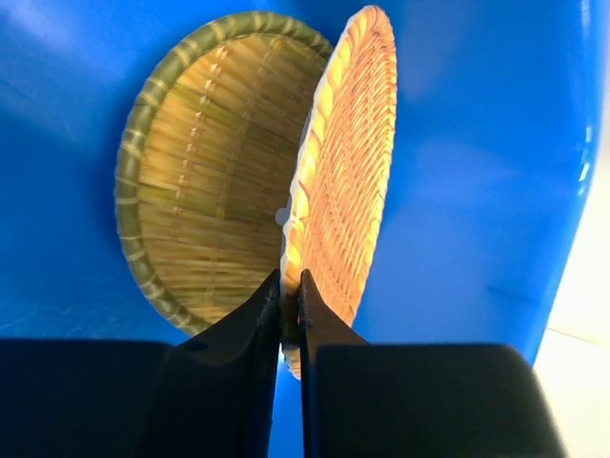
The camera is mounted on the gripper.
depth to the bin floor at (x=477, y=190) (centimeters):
25.1
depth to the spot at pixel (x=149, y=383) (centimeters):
3.2
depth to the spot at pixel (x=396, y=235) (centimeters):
27.2
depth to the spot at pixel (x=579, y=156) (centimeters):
21.6
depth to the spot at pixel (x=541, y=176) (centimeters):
23.0
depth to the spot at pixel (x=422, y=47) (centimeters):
20.0
